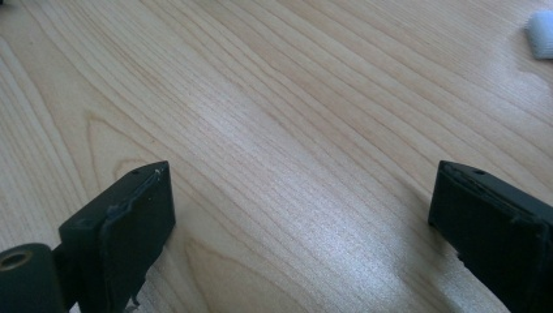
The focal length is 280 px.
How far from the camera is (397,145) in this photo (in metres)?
0.11

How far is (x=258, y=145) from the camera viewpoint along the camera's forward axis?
0.11 meters

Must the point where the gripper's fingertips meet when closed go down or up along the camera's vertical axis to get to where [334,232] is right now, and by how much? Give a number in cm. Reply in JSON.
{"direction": "down", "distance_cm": 2.0}

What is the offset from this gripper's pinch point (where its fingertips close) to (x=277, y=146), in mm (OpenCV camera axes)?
(-8, -10, 1)

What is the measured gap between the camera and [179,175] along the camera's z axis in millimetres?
109

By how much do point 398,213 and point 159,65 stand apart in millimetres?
123

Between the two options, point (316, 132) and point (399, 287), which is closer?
point (399, 287)

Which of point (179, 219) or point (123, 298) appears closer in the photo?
point (123, 298)

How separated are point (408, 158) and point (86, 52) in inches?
6.22

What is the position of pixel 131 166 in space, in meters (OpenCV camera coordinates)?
(-0.057, 0.004, 0.111)

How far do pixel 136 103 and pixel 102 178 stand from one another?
36mm

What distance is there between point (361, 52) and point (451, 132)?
0.180 ft

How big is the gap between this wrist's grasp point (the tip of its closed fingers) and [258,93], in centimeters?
4.1

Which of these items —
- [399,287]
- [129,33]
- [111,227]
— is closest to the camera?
[111,227]

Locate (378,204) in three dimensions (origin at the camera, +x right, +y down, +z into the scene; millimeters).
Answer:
(37, 17, 102)

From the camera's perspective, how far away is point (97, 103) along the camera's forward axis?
12.5cm

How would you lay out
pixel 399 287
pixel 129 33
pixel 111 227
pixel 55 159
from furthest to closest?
1. pixel 129 33
2. pixel 55 159
3. pixel 399 287
4. pixel 111 227

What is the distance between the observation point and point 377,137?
11.5cm

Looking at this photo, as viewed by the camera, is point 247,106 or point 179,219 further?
point 247,106

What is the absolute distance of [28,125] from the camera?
12.0cm

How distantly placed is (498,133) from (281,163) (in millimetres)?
90

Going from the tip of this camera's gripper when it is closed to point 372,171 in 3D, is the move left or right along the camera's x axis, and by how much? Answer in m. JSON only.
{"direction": "right", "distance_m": 0.028}

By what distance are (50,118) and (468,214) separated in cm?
15.9

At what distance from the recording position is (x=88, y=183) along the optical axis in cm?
10.8

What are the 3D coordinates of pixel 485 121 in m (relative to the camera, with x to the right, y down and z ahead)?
(0.088, -0.014, 0.118)

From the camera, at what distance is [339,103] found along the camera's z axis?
0.12 meters

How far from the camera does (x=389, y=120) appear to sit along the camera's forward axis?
0.389 feet
